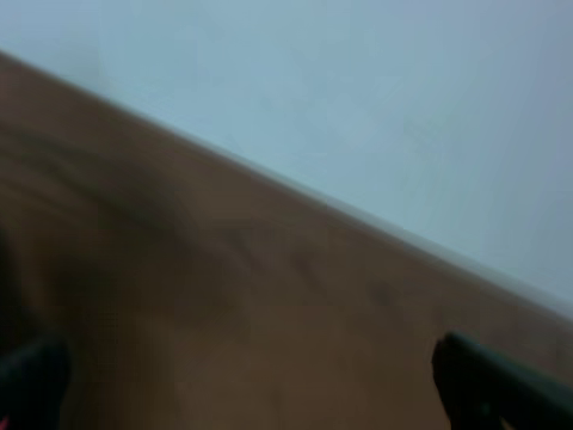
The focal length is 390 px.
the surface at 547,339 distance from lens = 62.0 cm
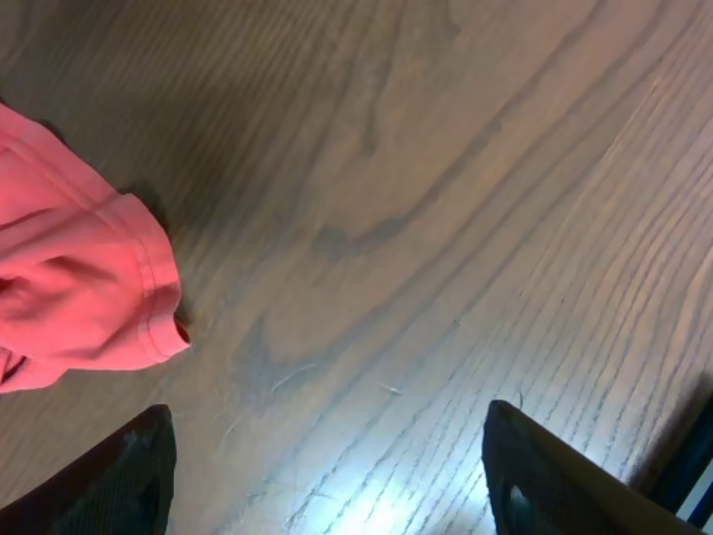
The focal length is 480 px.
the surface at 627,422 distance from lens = 24.6 cm
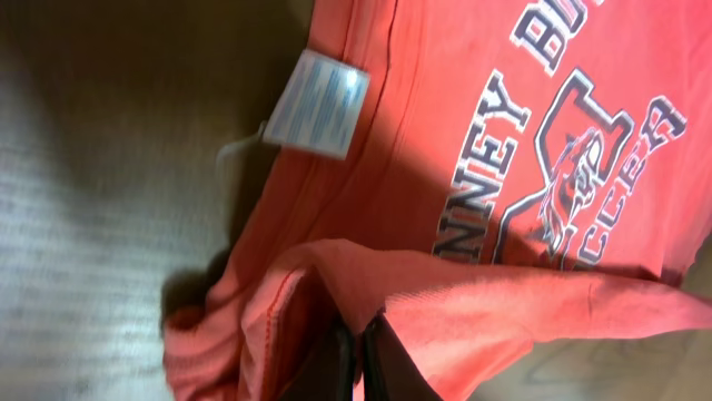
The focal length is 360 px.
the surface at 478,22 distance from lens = 16.1 cm
